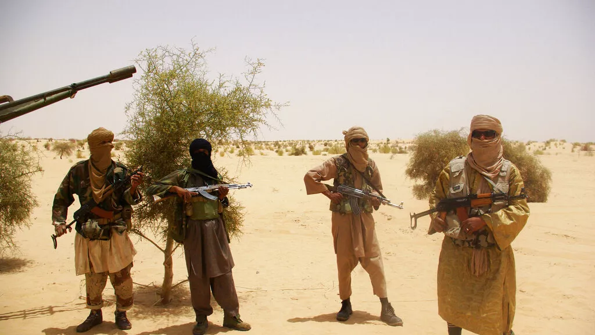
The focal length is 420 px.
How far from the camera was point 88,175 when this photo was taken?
5.01 metres

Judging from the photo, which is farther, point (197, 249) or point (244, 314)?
point (244, 314)

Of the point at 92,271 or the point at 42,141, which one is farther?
the point at 42,141

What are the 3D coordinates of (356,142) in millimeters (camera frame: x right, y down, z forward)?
(766, -321, 5520)

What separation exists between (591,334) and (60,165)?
80.9 feet

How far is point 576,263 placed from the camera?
8.05m

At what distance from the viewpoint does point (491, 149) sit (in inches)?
164

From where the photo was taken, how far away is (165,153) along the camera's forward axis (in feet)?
19.8

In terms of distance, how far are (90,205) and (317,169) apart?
9.04ft

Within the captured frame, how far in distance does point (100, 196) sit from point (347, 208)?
117 inches

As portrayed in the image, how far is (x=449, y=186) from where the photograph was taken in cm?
443

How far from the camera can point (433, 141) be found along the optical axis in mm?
15609

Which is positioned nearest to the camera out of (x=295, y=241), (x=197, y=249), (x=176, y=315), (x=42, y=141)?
(x=197, y=249)

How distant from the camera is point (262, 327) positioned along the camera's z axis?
5426 mm

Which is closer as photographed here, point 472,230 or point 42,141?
point 472,230

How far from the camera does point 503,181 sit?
13.6ft

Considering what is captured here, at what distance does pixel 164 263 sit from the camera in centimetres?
624

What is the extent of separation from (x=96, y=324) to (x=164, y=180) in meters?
2.00

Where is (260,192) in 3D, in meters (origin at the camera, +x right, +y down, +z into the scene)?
(-1.57, 1.06, 17.78)

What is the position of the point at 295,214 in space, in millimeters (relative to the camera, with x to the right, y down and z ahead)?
(-66, 1522, 13820)

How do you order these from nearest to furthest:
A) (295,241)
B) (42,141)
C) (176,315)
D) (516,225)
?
(516,225), (176,315), (295,241), (42,141)

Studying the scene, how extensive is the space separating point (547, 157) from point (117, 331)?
33.5 meters

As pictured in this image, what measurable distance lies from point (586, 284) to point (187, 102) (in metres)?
6.89
